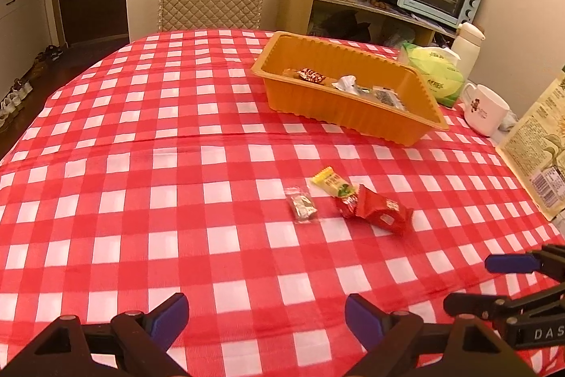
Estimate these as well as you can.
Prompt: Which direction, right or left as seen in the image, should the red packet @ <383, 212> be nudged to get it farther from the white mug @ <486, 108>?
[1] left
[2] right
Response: 1

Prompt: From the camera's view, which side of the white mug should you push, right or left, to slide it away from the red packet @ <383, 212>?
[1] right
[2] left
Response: 2

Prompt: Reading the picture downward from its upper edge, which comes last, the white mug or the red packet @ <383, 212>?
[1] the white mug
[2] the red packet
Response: 2

